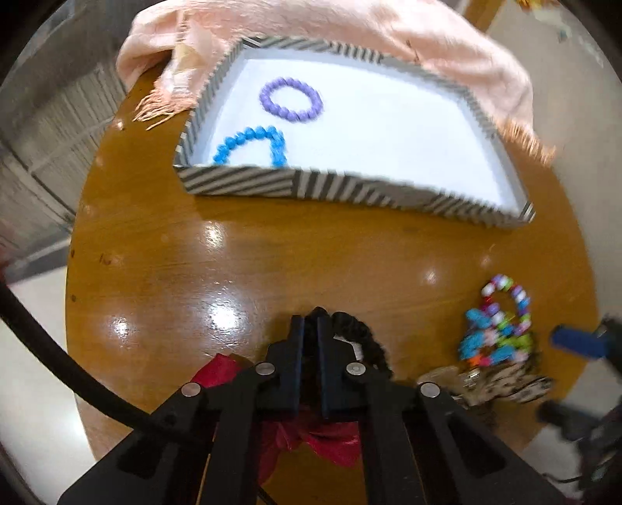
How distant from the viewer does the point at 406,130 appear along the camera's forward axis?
211mm

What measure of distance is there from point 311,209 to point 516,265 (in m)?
0.227

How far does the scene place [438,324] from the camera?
0.510 ft

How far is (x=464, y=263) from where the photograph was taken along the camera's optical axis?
0.575ft

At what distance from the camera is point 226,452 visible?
4.2 centimetres

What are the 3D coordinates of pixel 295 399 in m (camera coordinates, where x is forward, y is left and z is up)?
(0.068, 0.005, -0.045)

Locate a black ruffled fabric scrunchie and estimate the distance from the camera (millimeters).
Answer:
[364,338], 137 millimeters

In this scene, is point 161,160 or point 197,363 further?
point 161,160

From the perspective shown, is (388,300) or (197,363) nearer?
(197,363)

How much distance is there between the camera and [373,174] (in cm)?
18.4

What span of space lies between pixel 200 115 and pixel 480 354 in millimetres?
292

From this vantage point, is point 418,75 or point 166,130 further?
point 418,75

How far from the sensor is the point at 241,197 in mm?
164

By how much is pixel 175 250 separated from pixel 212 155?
81mm

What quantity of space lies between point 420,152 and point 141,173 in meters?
0.265

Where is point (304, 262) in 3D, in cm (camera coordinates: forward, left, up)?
(15.6, 0.5, -0.1)

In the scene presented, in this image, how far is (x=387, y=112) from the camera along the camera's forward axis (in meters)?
0.215

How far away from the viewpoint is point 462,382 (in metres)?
0.134
